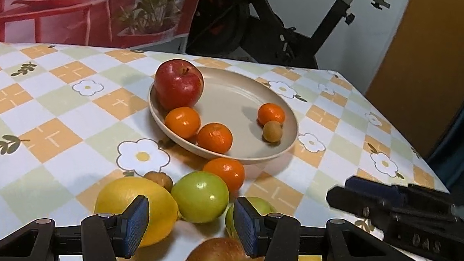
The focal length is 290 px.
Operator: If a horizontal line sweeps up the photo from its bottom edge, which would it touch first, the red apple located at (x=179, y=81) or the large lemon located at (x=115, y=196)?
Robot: the large lemon
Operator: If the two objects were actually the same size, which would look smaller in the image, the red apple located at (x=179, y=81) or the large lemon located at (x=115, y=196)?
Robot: the red apple
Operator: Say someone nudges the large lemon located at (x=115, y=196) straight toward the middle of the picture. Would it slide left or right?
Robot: right
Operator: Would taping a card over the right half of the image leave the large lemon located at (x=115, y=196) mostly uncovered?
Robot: yes
